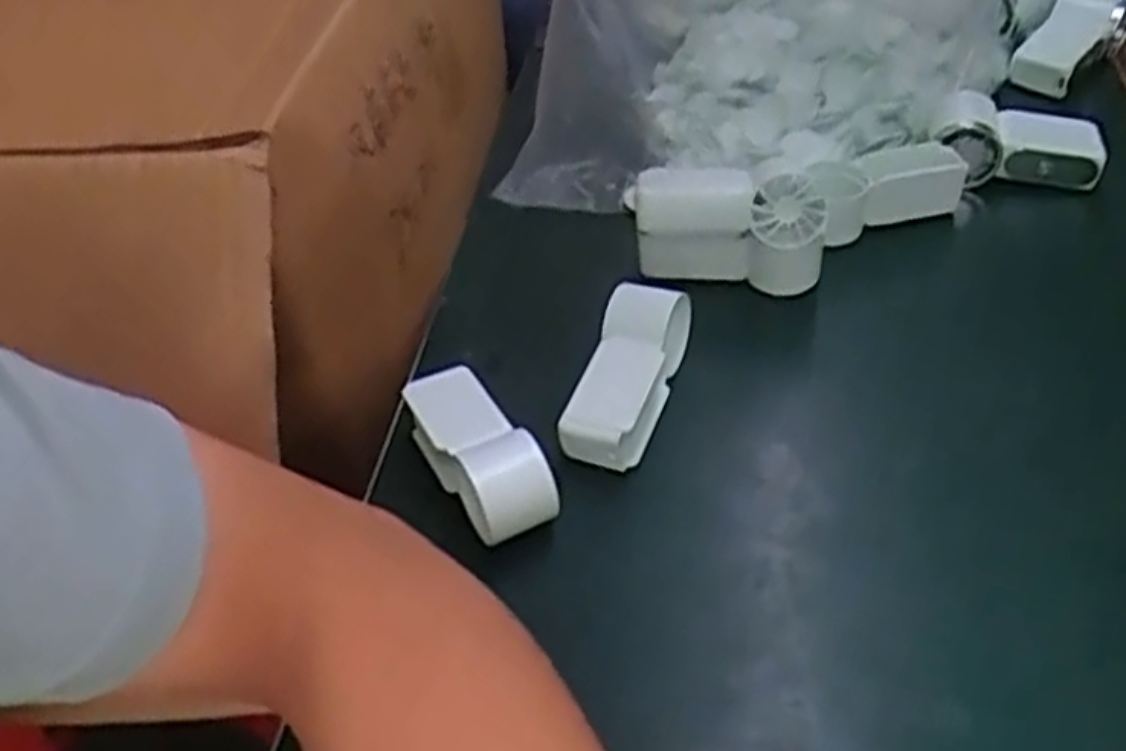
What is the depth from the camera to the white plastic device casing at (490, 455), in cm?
45.0
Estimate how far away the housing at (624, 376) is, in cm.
46.5
